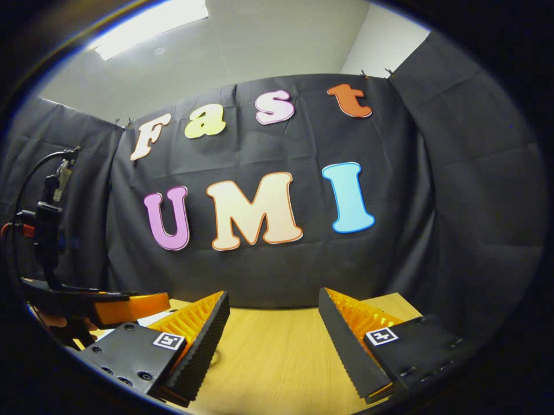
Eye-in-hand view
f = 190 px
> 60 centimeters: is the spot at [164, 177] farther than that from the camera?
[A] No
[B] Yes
[B] Yes
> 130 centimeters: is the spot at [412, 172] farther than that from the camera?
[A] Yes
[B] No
[B] No
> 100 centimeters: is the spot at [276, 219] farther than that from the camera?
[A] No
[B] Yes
[A] No
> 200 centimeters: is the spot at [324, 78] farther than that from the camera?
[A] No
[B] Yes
[A] No
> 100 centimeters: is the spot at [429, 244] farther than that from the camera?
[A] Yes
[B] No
[B] No
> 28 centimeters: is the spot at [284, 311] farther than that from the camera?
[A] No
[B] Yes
[B] Yes
